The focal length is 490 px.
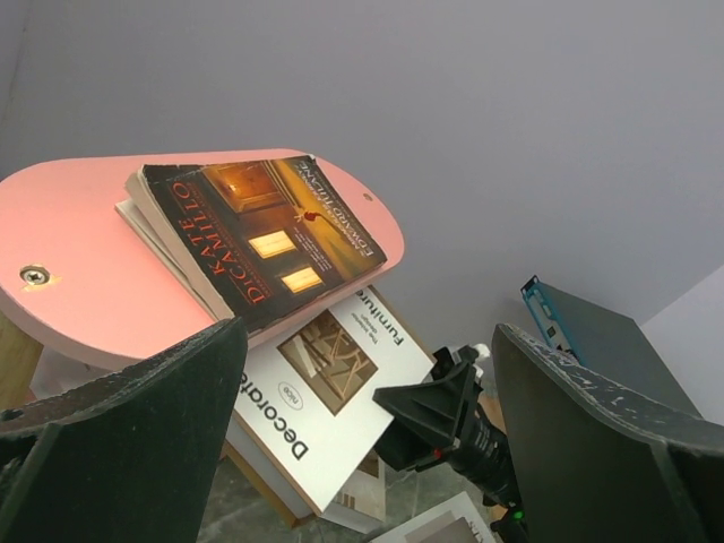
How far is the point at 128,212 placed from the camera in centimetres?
33.2

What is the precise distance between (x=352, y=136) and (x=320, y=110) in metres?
0.061

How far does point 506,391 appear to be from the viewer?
0.131m

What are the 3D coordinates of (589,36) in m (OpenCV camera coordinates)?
(0.318, -0.327, 0.661)

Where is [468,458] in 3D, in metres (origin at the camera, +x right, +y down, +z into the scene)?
(0.105, 0.183, 0.471)

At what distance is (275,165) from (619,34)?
545mm

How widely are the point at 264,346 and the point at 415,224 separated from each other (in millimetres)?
504

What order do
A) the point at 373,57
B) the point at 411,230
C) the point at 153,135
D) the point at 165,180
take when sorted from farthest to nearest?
the point at 411,230 → the point at 153,135 → the point at 373,57 → the point at 165,180

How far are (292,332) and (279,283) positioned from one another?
0.293ft

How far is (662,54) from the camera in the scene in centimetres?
67.8

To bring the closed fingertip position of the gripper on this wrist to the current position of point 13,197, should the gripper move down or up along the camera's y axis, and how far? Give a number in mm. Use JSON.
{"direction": "up", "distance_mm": 62}

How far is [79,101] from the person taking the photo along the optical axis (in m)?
0.702

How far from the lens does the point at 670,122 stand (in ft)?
2.437

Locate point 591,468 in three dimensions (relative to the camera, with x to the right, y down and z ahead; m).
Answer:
(0.037, 0.032, 0.077)

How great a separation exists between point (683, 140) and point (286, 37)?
641 mm

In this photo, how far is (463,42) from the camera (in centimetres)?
66.3

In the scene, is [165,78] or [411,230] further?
[411,230]

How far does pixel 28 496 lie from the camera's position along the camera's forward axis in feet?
0.205

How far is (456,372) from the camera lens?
488 mm

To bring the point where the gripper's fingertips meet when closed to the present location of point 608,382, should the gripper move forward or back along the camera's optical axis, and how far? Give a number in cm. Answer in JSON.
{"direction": "back", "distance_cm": 5.6}

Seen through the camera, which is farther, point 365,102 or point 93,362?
point 365,102

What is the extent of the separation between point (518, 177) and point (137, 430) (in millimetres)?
792

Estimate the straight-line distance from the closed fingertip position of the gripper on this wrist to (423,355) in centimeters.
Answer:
37.4

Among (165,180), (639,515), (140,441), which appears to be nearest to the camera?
(639,515)

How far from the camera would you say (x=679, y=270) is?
941 mm

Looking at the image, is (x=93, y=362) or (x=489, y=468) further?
(x=489, y=468)

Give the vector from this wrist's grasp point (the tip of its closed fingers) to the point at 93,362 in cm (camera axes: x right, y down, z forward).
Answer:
(-14.3, 3.0, 11.4)
